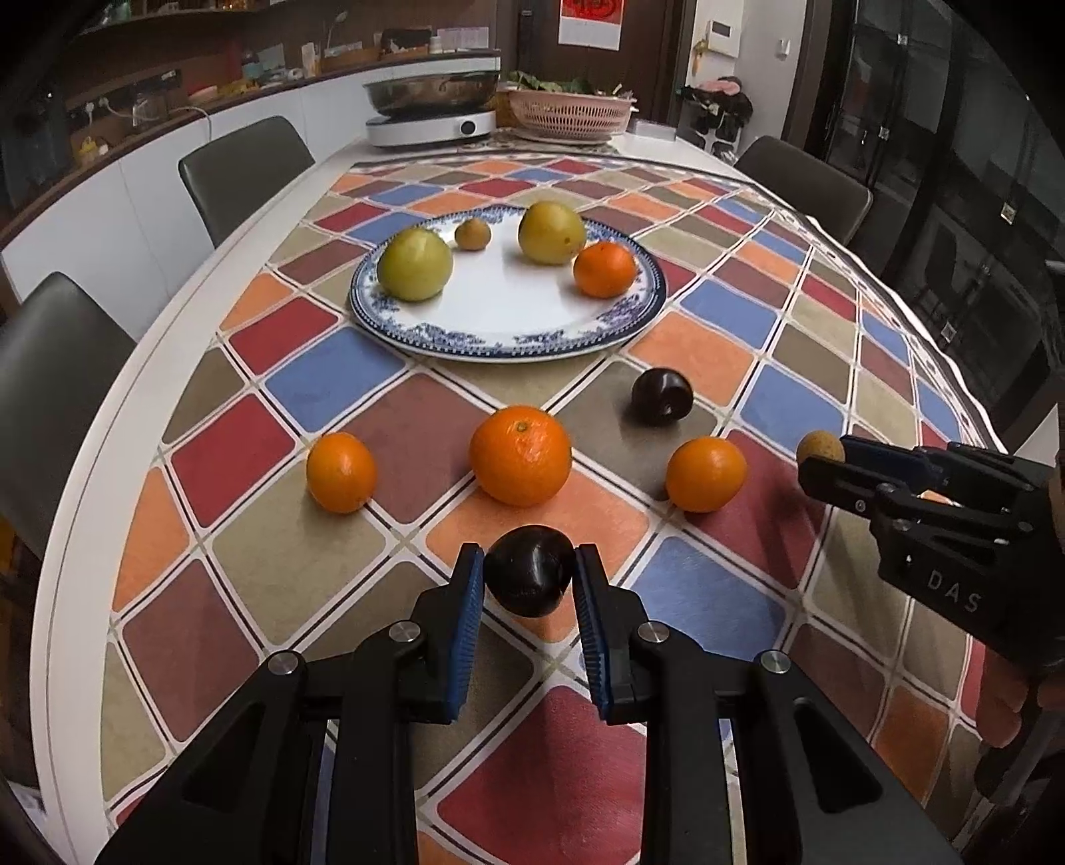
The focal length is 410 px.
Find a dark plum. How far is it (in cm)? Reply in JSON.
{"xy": [530, 577], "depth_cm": 10.7}
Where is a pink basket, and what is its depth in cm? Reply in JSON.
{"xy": [570, 114], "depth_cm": 50.7}
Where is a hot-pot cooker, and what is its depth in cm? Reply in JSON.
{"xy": [433, 110], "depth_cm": 51.2}
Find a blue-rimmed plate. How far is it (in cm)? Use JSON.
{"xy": [506, 333], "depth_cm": 22.6}
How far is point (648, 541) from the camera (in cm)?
16.0
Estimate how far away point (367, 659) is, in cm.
6.7
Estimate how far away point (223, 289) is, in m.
0.28
